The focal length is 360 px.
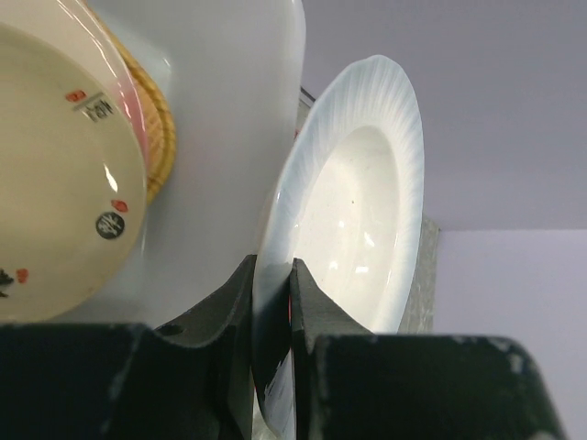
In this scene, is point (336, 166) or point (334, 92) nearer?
point (334, 92)

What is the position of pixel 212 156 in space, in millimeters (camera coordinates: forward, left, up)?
(270, 60, 50)

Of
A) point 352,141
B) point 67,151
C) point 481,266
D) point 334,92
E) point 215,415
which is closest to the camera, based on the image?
point 215,415

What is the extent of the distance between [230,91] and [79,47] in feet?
0.351

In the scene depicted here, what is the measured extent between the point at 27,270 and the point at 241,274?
134 millimetres

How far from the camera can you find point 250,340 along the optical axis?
10.3 centimetres

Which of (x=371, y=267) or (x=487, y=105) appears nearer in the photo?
(x=371, y=267)

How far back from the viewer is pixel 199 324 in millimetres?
79

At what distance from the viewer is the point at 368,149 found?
0.610 ft

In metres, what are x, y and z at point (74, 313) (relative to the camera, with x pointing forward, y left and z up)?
(0.252, 0.154, -0.065)

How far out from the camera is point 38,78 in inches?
7.01

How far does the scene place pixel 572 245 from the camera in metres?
0.776

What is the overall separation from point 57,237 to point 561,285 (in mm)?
923

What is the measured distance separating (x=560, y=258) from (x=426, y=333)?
0.337 meters

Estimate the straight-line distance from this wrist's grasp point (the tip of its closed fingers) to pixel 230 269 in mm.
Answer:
100

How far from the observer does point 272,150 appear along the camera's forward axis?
0.240 meters

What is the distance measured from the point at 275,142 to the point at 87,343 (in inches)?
8.57

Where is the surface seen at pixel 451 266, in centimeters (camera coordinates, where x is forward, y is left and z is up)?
(91.7, -40.9, -11.3)

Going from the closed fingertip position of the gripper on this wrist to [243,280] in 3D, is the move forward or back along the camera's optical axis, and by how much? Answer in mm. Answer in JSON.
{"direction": "back", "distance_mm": 38}

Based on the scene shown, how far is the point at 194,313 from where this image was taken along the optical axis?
0.086 m

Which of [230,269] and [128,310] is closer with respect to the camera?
[230,269]

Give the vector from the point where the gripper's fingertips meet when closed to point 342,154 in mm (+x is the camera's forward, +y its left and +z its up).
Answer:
(31, -31, 52)

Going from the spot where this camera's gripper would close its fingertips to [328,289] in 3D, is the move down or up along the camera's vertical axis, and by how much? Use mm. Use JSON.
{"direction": "down", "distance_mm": 21}

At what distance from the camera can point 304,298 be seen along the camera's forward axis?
0.097m

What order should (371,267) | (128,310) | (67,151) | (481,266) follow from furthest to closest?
1. (481,266)
2. (128,310)
3. (371,267)
4. (67,151)

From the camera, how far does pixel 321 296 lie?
0.099m

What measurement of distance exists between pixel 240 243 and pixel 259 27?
6.17 inches
